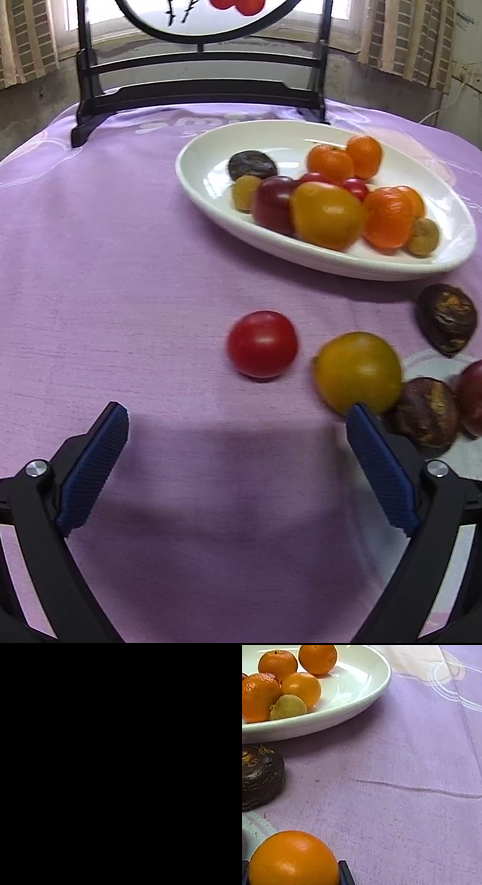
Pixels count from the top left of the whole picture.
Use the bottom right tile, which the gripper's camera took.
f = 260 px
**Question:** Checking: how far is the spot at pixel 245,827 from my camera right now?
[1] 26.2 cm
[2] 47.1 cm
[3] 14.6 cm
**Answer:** 3

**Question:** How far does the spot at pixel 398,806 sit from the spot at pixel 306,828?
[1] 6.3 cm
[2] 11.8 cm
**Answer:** 1

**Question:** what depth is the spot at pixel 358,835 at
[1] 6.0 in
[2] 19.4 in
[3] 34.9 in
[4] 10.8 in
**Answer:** 1

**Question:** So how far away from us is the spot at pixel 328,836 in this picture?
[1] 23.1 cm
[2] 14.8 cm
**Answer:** 2

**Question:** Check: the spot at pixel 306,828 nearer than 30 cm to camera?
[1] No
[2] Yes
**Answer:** 2

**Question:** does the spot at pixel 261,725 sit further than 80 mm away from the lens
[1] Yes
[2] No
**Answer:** 1

